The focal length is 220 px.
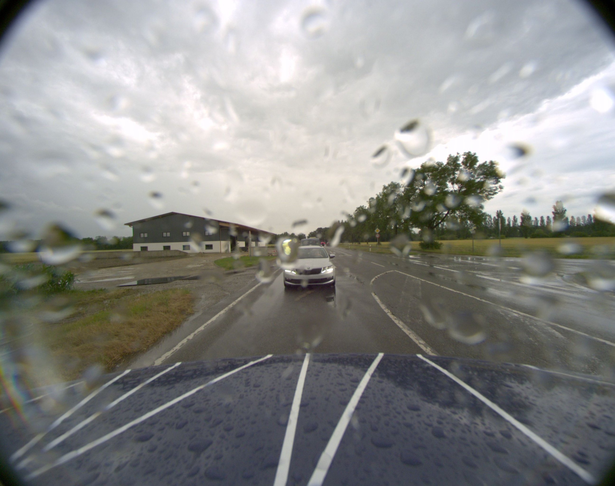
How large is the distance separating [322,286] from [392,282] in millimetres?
3163

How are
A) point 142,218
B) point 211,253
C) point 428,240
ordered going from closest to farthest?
point 428,240, point 211,253, point 142,218

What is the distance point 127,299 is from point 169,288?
2.22m

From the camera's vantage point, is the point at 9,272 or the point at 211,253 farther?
the point at 211,253

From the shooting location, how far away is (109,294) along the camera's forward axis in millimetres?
9676

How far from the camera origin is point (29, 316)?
6904 mm

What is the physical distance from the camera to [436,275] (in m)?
10.2

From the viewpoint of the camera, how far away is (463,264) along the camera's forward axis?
46.6ft

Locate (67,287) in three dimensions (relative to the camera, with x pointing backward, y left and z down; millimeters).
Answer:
(-9537, 10664, 1850)

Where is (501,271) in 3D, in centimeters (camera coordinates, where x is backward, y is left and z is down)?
(-1120, -1001, 135)

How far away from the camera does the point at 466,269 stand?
11871 mm

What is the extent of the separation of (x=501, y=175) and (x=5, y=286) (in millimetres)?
40118

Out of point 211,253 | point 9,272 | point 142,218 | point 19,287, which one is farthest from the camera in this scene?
point 142,218

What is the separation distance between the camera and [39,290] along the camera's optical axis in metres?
9.43

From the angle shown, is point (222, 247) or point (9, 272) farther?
point (222, 247)

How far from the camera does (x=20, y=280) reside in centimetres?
807

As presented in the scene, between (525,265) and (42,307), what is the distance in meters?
23.8

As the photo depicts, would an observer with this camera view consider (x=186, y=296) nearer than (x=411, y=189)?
Yes

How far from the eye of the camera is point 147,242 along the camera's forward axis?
54.6 meters

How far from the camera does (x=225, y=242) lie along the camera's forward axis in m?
57.4

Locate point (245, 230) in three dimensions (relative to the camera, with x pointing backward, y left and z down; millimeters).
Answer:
(-75551, 22059, -5271)

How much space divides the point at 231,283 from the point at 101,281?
11842 mm

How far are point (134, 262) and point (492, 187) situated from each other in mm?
48283
